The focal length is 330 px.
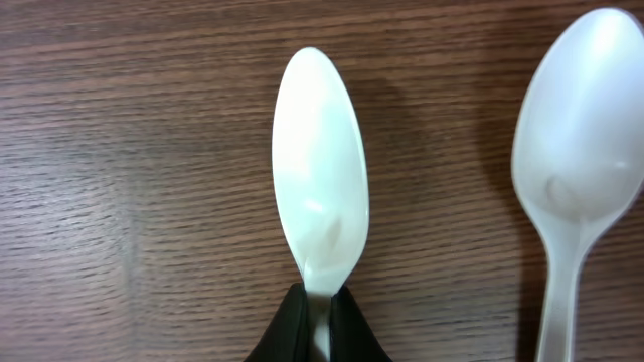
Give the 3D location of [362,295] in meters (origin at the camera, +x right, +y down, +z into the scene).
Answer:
(0.013, 0.035, 0.100)

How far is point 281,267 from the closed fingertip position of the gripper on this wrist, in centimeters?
1.5

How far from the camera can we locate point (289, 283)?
0.100 m

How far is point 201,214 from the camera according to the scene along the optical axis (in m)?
0.102

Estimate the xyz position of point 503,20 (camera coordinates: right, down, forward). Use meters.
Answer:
(0.060, -0.052, 0.105)

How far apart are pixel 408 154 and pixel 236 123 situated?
5.5 centimetres

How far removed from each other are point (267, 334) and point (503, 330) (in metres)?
0.076

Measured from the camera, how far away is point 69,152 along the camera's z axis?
4.10 inches

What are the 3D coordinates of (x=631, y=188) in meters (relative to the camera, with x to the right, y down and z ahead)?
(0.086, 0.002, 0.089)

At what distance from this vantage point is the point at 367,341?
62mm

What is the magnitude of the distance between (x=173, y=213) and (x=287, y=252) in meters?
0.038

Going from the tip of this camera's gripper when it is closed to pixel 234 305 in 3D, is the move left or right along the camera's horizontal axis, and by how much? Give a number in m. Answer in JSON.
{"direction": "left", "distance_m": 0.026}

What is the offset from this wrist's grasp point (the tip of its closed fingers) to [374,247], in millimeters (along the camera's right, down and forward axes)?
(17, -14, 6)

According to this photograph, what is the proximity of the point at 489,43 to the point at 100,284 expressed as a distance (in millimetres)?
145

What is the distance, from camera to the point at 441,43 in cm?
10.5

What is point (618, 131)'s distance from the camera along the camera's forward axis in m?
0.088

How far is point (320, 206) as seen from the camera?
93 millimetres

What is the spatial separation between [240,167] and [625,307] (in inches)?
4.92

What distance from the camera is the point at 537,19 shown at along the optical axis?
10.5 cm

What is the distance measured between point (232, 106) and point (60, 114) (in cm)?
5.6

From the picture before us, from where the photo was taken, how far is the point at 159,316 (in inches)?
3.96
